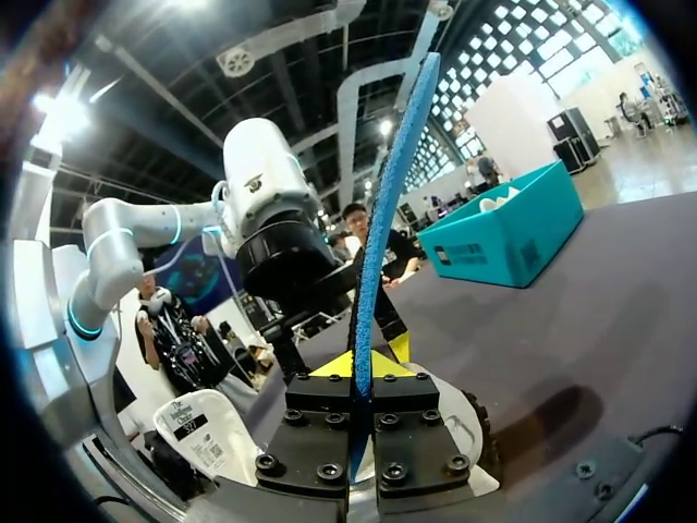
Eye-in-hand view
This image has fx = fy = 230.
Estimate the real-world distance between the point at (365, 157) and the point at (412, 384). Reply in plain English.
distance from the point at (365, 157) to the point at (412, 384) is roughly 836.7cm
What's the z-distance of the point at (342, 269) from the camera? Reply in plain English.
From the lens, the point at (342, 269) is about 20.4cm away.
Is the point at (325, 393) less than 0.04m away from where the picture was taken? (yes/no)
no
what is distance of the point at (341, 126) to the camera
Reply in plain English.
The camera is separated from the point at (341, 126) by 564.2cm.
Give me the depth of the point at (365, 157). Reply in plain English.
The z-distance from the camera to the point at (365, 157) is 745.5cm.
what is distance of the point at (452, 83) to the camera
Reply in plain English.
Measured from the camera, the point at (452, 83) is 451.1cm away.
